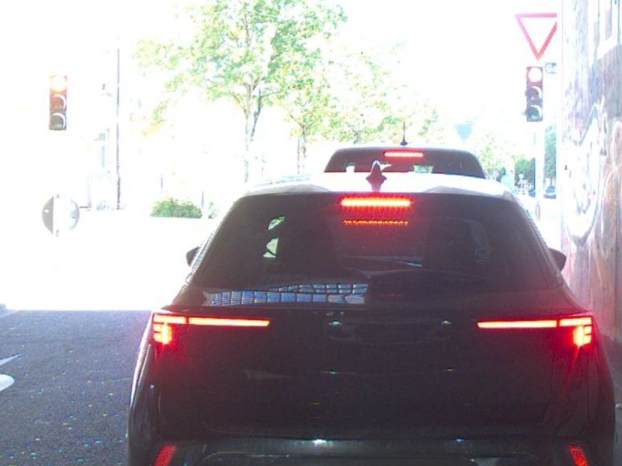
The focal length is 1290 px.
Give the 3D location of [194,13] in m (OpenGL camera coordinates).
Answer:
(-5.38, 9.71, -60.29)

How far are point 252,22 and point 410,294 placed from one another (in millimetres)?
50906

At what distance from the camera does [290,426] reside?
14.2 feet

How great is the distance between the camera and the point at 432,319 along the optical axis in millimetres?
4252

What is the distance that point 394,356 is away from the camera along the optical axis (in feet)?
14.0

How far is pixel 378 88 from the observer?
3061 inches

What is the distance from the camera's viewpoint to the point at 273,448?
454 cm

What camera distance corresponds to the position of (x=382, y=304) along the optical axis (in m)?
4.27

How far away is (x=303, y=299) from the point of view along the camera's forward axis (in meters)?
4.30

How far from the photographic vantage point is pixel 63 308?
50.9 ft

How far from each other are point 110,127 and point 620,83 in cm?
5044

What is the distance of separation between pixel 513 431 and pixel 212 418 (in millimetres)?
1008

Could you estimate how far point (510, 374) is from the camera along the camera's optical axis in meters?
4.32

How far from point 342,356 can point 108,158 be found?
57471mm

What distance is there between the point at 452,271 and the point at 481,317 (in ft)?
0.68

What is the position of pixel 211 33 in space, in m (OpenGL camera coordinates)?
(-4.14, 7.94, -54.19)

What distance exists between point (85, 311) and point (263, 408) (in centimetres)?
1096

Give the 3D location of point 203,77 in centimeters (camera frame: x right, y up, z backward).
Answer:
(-451, 627, -5488)
